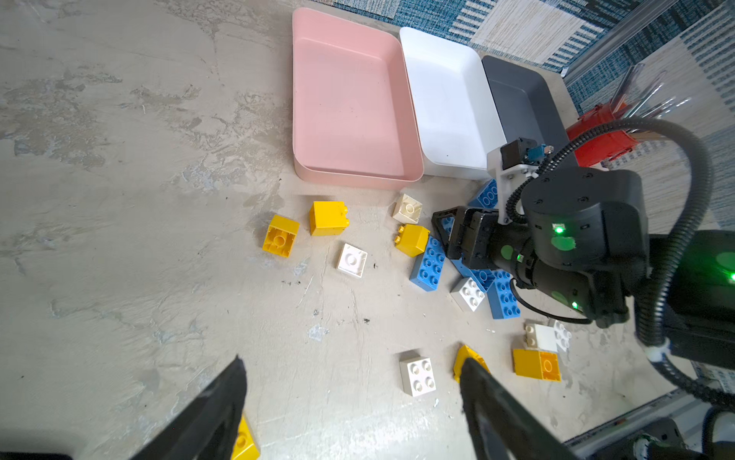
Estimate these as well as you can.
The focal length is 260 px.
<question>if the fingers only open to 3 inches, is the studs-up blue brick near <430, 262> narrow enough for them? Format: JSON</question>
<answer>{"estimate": true}</answer>
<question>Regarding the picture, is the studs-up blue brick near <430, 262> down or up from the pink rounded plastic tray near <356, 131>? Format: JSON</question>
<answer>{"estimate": "down"}</answer>
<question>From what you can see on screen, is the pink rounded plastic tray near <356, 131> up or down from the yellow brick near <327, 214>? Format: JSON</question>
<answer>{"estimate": "up"}</answer>
